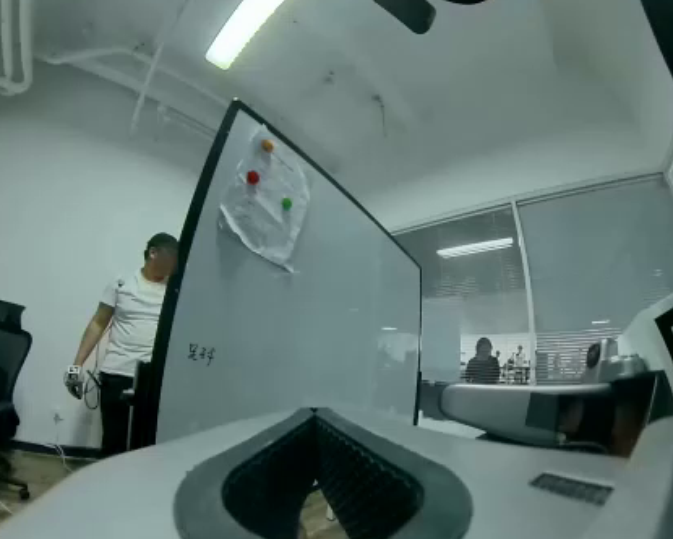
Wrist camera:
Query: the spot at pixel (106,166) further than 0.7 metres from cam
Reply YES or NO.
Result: YES
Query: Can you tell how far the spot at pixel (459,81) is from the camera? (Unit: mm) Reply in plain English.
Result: The distance between the lens and the spot at pixel (459,81) is 1899 millimetres.
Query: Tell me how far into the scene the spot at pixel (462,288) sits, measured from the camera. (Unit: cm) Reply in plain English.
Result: From where the picture was taken, the spot at pixel (462,288) is about 179.9 centimetres away.
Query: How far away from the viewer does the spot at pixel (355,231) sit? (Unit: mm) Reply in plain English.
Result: The depth of the spot at pixel (355,231) is 801 millimetres.
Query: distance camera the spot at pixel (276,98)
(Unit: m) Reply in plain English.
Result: The spot at pixel (276,98) is at a depth of 2.252 metres.
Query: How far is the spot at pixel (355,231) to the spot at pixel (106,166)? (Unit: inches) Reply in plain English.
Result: The segment joining the spot at pixel (355,231) and the spot at pixel (106,166) has a length of 93.2 inches.
